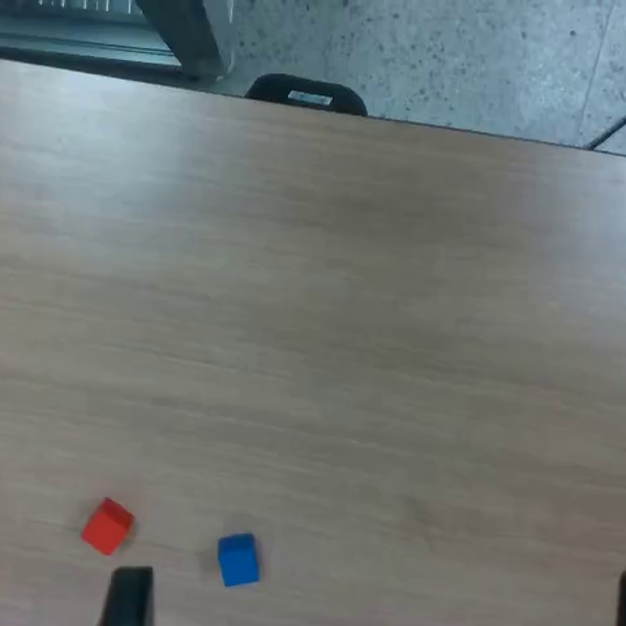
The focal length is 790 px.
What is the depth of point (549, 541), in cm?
57.4
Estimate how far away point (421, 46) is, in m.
1.167
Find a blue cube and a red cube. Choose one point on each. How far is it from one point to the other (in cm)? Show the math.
Blue cube: at (236, 548), depth ≈ 56.8 cm
Red cube: at (108, 524), depth ≈ 56.3 cm
Difference across the image ≈ 9.2 cm
Depth difference = 56.8 - 56.3 = 0.5 cm
Total distance = sqrt(difference across the image^2 + depth difference^2) = sqrt(9.2^2 + 0.5^2) = 9.2 cm
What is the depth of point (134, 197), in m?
0.547
